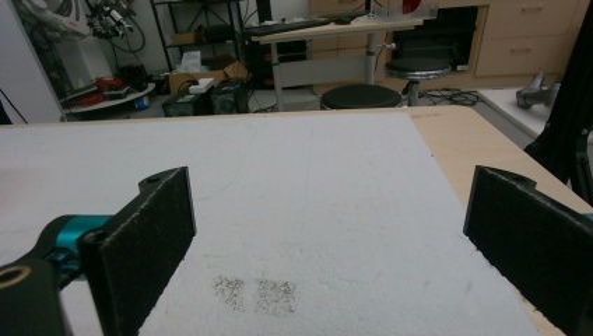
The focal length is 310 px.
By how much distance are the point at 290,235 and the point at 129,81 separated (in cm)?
307.7

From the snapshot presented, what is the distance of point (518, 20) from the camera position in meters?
2.182

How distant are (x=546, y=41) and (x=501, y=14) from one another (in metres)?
0.400

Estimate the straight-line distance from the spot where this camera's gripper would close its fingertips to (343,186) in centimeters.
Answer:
15.6

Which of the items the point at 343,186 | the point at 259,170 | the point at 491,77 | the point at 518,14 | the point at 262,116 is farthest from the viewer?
the point at 491,77

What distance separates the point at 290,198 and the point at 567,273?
202 mm

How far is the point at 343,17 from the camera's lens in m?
1.614

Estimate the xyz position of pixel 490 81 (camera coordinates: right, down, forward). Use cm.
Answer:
(153.6, -67.7, 238.8)

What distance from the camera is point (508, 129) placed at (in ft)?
5.759

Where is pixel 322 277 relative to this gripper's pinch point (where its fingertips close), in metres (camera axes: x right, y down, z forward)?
(0.007, 0.059, 0.069)

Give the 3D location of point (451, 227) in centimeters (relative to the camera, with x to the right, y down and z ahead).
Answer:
(10.7, 4.2, 21.0)

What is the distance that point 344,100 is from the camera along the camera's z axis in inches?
46.73

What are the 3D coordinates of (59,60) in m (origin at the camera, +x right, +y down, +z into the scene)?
(-1.939, -0.874, 2.471)

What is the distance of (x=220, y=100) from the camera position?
1754mm

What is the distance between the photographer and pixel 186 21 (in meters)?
3.083

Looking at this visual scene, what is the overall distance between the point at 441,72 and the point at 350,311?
153.0cm

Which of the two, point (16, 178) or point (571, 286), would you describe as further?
point (16, 178)

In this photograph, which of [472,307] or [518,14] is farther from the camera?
[518,14]

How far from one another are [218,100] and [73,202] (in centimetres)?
155.3

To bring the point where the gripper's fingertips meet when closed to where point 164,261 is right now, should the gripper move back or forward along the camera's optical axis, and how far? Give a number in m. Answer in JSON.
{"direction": "back", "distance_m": 0.034}

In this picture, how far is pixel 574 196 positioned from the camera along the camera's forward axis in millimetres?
259

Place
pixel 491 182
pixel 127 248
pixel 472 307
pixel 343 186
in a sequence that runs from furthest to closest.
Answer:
pixel 343 186 > pixel 472 307 > pixel 491 182 > pixel 127 248

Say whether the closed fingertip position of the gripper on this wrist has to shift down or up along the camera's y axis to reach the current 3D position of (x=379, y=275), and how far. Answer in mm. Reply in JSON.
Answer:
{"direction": "down", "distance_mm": 57}

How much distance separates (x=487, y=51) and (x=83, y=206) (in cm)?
276.0

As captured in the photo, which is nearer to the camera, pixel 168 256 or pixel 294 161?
pixel 168 256

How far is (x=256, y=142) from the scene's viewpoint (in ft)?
1.192

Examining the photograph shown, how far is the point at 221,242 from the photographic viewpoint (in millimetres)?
215
